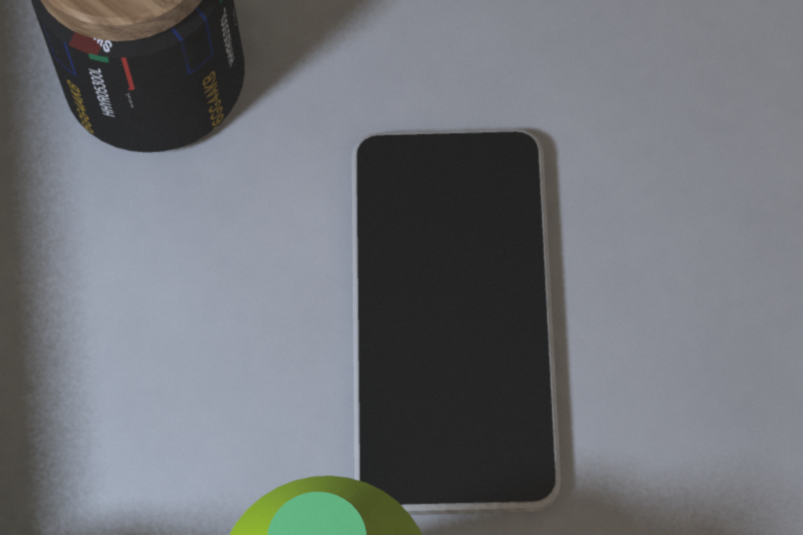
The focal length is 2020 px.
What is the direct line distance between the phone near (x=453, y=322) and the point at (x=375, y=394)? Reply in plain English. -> My estimate is 1.6 inches.
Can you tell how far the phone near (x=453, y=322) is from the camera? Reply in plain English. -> Its depth is about 30.5 inches.
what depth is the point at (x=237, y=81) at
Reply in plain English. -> About 31.9 inches from the camera.
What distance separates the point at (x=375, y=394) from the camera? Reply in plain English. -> That's 30.1 inches.
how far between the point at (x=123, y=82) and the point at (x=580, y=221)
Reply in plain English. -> approx 7.4 inches
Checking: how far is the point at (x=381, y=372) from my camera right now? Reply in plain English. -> Around 30.2 inches.
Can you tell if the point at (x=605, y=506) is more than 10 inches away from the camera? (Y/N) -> Y
